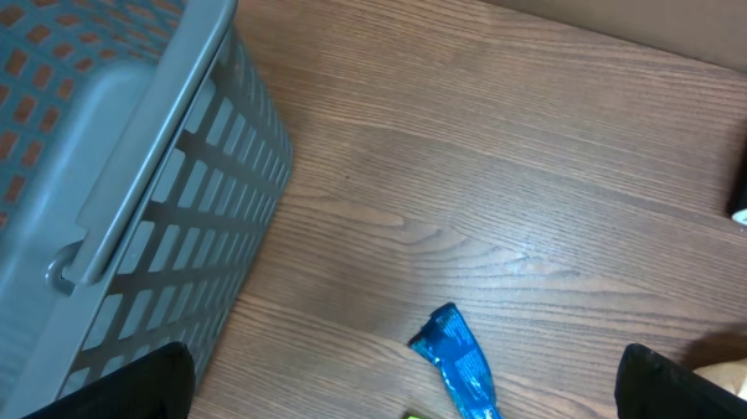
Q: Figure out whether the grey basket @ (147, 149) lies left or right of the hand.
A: left
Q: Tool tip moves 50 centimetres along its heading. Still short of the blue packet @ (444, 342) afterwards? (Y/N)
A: N
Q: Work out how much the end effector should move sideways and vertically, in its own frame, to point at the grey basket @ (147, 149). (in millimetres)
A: left 89 millimetres and up 33 millimetres
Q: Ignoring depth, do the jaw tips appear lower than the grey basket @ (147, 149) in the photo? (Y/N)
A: Y
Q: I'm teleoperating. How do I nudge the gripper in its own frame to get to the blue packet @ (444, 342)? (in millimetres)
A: right 44 millimetres, down 196 millimetres and forward 223 millimetres
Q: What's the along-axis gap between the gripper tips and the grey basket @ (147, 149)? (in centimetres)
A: 6.9 centimetres
